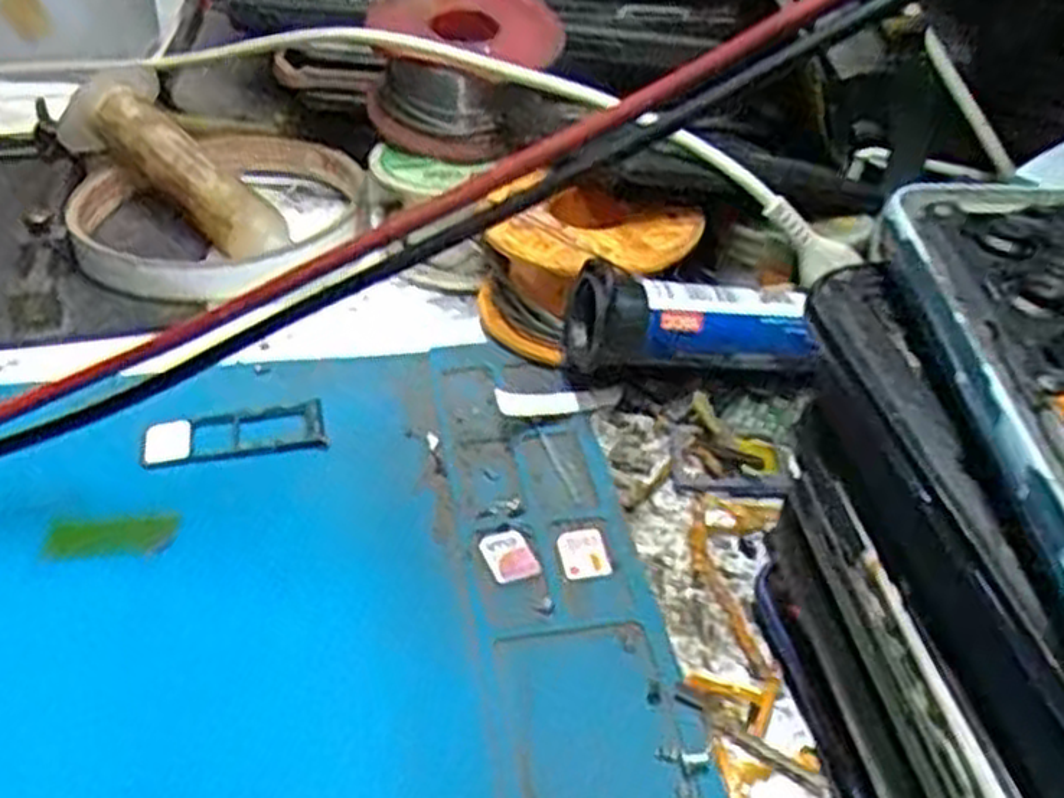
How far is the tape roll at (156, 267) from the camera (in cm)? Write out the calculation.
Endpoints: (73, 257), (366, 176)
Real span ~ 8.8 cm
Apparent span = sqrt((366 - 73)**2 + (257 - 176)**2) = 304 px
Focal length ~ 1070 px
Depth = focal length * real span / apparent span = 1070 * 8.8 / 304 = 31.0 cm
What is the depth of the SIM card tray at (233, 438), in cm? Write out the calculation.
Endpoints: (141, 446), (324, 424)
Real span ~ 4.1 cm
Apparent span = sqrt((324 - 141)**2 + (446 - 424)**2) = 184 px
Depth = focal length * real span / apparent span = 1070 * 4.1 / 184 = 23.8 cm
